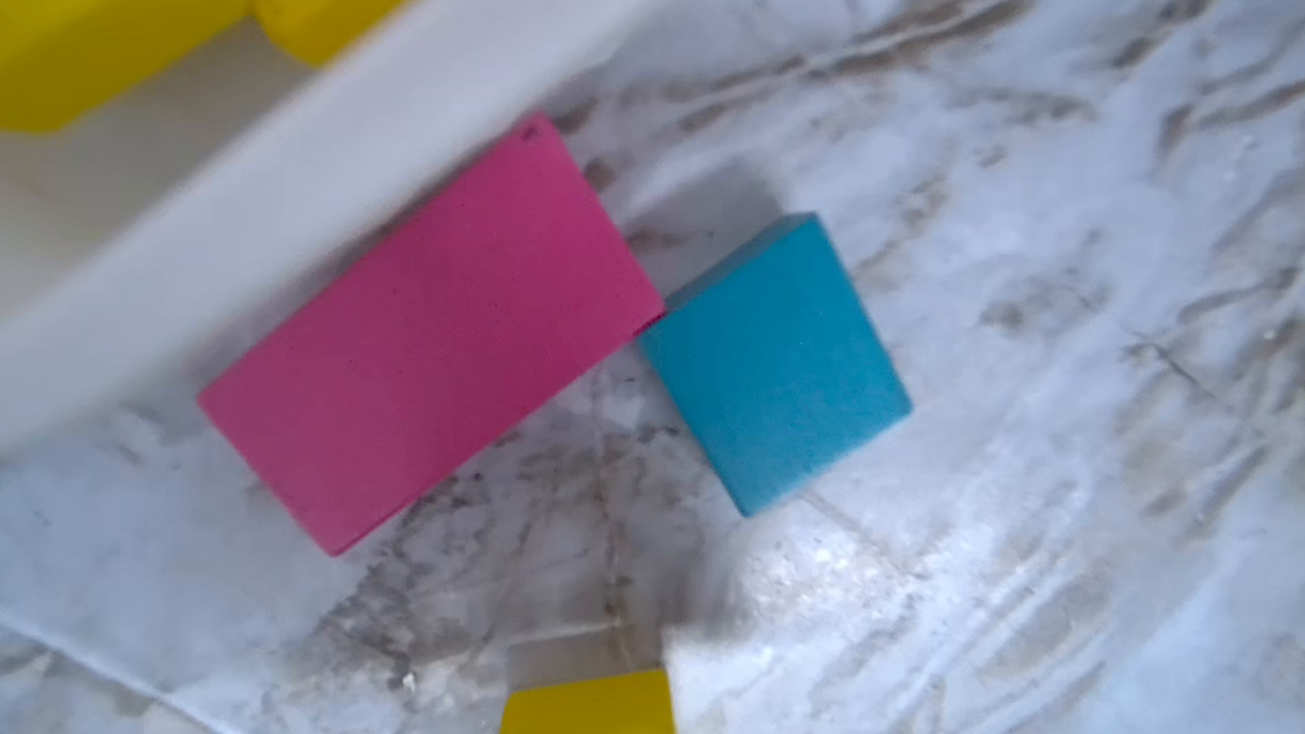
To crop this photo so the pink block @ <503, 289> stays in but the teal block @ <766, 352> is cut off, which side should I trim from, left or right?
Right.
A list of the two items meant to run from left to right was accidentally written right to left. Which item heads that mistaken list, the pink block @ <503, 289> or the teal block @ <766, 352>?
The teal block.
